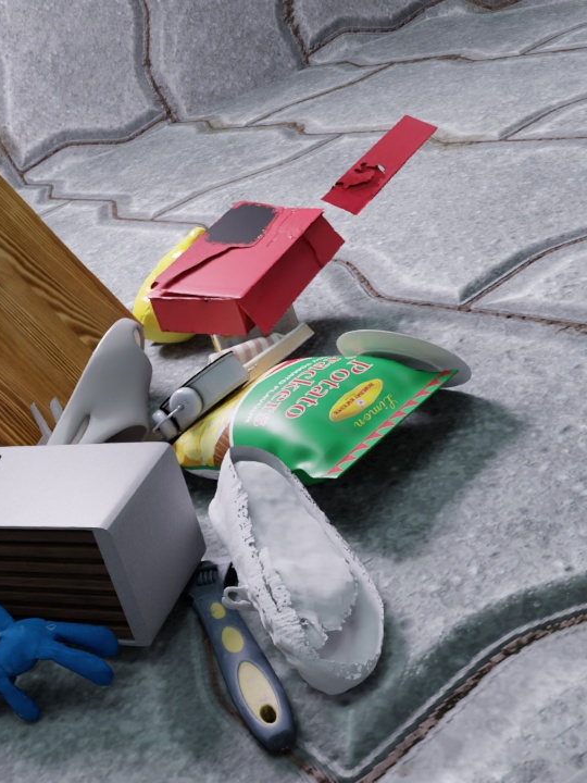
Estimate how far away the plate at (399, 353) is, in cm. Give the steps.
Opposite edges: (339, 336), (471, 377)
Physical size across the view: about 13.6 cm
Size in pixels = sqrt((471 - 339)^2 + (377 - 336)^2) = 138 px
Focal length: about 1000 px
Distance = focal length * physical size / size in pixels = 1000 * 13.6 / 138 = 98.6 cm
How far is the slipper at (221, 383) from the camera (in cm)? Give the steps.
Opposite edges: (152, 436), (306, 324)
Physical size across the view: about 21.3 cm
Size in pixels = sqrt((306 - 152)^2 + (436 - 324)^2) = 190 px
Distance = focal length * physical size / size in pixels = 1000 * 21.3 / 190 = 112.1 cm
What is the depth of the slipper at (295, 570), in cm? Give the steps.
Opposite edges: (218, 475), (369, 675)
Physical size across the view: about 19.2 cm
Size in pixels = sqrt((369 - 218)^2 + (675 - 475)^2) = 251 px
Distance = focal length * physical size / size in pixels = 1000 * 19.2 / 251 = 76.5 cm
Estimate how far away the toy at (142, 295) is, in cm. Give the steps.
Opposite edges: (193, 228), (180, 343)
Physical size across the view: about 15.4 cm
Size in pixels = sqrt((193 - 180)^2 + (343 - 228)^2) = 116 px
Distance = focal length * physical size / size in pixels = 1000 * 15.4 / 116 = 132.8 cm
